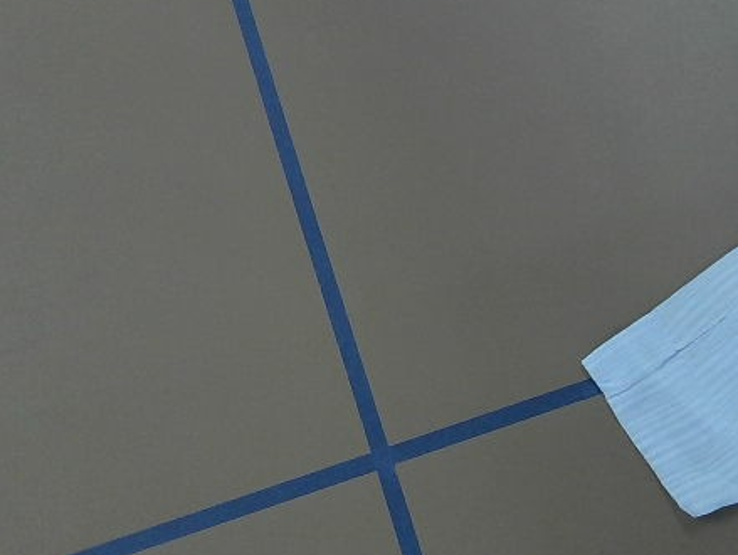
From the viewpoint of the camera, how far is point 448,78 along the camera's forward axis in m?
0.47

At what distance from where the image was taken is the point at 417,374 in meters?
0.43

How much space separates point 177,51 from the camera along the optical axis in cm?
49.5

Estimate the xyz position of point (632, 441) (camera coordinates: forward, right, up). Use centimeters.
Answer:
(40.9, 14.1, -8.8)

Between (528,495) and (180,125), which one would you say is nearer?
(528,495)

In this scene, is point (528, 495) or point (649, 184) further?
point (649, 184)

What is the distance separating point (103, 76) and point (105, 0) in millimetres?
53

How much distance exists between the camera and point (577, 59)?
1.545ft

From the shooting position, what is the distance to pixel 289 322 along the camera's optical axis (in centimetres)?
44.4

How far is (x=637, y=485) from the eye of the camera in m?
0.40

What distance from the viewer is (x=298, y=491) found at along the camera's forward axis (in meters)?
0.42

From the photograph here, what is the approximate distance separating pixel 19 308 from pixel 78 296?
34 mm

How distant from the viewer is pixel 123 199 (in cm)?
47.2

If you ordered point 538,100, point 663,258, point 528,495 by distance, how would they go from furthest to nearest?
point 538,100, point 663,258, point 528,495

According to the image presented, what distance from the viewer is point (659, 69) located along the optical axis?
18.29 inches

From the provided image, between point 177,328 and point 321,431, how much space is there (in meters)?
0.10

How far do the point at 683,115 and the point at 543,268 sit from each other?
0.421ft

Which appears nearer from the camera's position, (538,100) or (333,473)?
(333,473)

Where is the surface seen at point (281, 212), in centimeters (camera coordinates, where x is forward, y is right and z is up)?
(46.1, -5.1, 3.8)

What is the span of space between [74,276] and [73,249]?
0.02 meters

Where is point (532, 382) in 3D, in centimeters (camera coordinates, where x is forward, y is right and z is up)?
(42.3, 8.9, -5.8)

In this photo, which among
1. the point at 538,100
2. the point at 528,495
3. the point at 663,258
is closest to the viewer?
the point at 528,495

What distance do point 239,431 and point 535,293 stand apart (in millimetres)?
180
